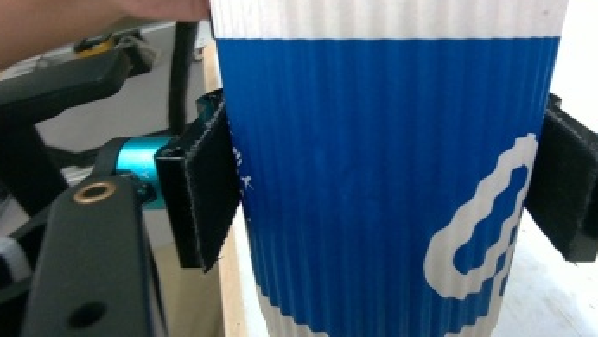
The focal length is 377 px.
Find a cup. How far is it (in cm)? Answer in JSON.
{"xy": [384, 95], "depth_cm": 6.0}
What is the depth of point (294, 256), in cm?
7.7
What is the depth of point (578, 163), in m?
0.077
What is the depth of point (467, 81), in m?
0.061
